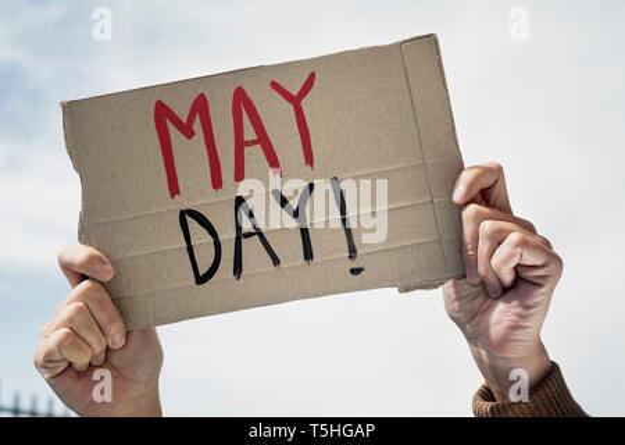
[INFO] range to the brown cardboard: 59 centimeters.
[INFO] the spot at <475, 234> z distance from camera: 57 centimeters.
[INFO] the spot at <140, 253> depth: 60 centimeters.
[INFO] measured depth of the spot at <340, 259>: 59 centimeters.
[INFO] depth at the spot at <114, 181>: 60 centimeters.
